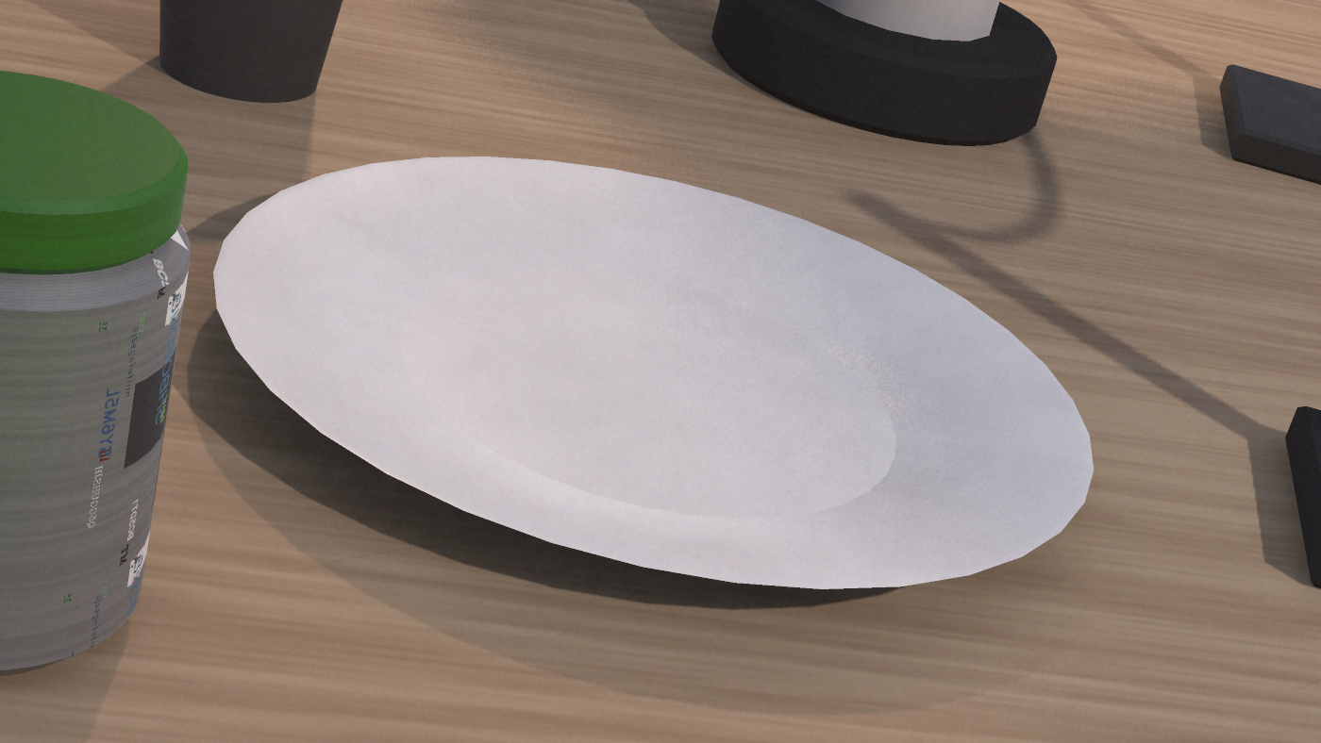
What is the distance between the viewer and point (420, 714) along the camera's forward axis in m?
0.46

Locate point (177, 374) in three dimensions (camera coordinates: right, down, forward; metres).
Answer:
(-0.125, 0.001, 0.564)

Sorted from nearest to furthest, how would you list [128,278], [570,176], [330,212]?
[128,278]
[330,212]
[570,176]

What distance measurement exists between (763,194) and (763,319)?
118 millimetres

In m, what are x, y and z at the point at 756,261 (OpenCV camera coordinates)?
(0.030, -0.035, 0.692)

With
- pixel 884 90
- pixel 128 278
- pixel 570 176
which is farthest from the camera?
pixel 884 90

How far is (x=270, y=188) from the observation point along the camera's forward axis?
68.4 centimetres

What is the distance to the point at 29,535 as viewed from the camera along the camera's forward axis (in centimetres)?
41.7

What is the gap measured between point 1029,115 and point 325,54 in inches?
11.85

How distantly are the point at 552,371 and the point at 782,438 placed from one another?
0.07 meters

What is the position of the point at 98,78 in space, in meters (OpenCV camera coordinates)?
(-0.189, -0.098, 0.732)

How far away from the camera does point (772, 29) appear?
2.854ft

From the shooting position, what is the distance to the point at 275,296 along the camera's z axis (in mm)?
584

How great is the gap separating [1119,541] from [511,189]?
221 mm

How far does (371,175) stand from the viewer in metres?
0.67

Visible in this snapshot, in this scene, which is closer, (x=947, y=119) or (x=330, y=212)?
(x=330, y=212)

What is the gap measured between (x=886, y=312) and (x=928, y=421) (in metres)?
0.06

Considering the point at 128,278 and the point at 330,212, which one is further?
the point at 330,212

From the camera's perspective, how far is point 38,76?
1.443ft

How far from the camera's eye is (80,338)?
0.40 meters

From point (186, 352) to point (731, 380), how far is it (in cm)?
15.4

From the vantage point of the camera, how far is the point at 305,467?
0.54 meters

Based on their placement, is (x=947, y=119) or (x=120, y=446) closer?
(x=120, y=446)
